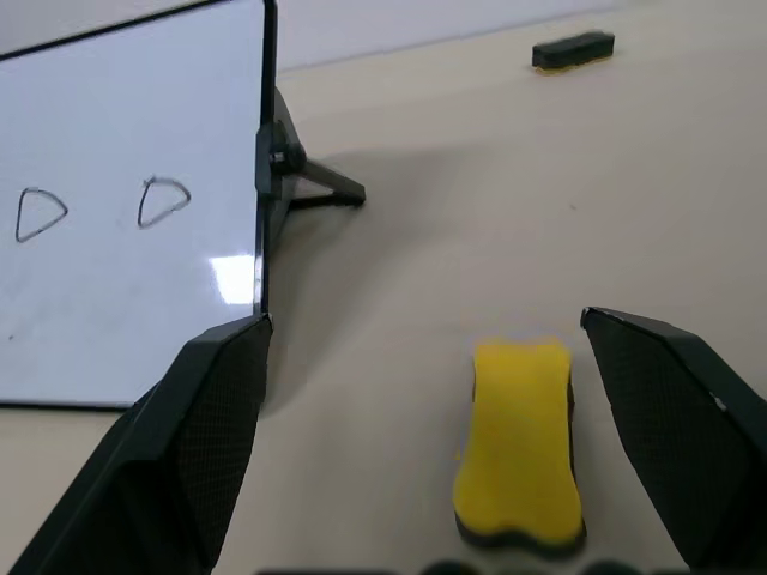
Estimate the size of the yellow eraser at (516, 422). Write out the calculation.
Real size: about 6.5 cm
Opposite edges: (515, 343), (519, 545)
Size in the image = sqrt((519 - 515)^2 + (545 - 343)^2) = 202 px
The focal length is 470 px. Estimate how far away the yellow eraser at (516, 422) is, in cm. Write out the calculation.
Depth = focal length * real size / size in the image = 470 * 6.5 / 202 = 15.1 cm
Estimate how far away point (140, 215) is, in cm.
23.5
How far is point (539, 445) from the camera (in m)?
0.142
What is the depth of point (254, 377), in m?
0.090
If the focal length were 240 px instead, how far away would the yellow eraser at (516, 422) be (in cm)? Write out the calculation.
Depth = focal length * real size / size in the image = 240 * 6.5 / 202 = 7.7 cm
